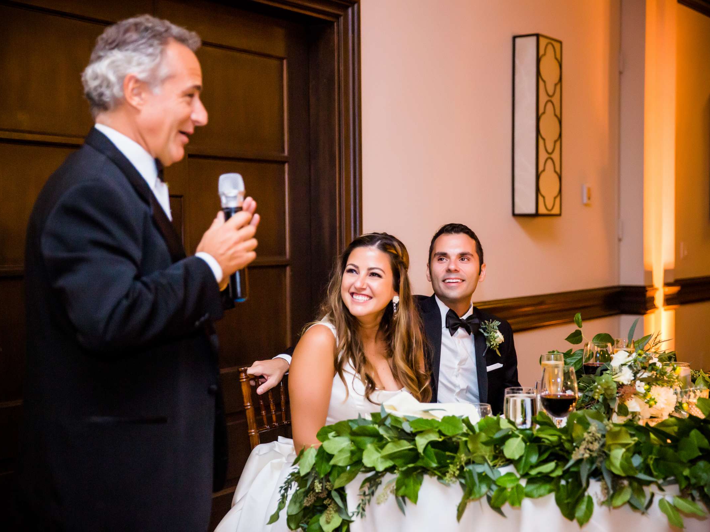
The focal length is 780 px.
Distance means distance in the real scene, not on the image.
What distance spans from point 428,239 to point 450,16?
3.71 feet

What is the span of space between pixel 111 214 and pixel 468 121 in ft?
9.81

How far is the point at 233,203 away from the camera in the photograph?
1.45 meters

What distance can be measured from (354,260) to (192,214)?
75 centimetres

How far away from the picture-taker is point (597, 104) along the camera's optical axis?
524 centimetres

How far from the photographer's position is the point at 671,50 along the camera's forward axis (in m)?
5.68

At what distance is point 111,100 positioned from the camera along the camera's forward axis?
1.42 m

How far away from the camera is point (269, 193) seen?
3218 mm

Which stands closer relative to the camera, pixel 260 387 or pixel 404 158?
pixel 260 387

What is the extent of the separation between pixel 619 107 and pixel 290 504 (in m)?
4.61

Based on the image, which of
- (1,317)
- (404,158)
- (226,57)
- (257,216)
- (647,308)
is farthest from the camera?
(647,308)

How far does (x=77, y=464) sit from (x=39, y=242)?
15.8 inches

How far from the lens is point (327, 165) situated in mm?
3295

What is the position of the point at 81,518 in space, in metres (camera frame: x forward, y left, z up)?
(1.39, 0.49, -0.45)

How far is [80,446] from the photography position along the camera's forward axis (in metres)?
1.37

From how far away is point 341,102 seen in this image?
3250 millimetres

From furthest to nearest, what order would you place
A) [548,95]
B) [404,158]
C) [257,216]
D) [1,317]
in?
[548,95] → [404,158] → [1,317] → [257,216]

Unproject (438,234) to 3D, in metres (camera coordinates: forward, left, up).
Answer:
(3.03, -0.32, 0.12)

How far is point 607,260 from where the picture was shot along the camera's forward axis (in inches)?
215

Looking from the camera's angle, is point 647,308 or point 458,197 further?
point 647,308

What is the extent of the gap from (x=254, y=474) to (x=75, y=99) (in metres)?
1.33

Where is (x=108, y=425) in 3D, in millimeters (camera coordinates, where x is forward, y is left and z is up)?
(1378, 440, -285)

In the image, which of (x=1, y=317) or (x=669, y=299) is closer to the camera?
(x=1, y=317)
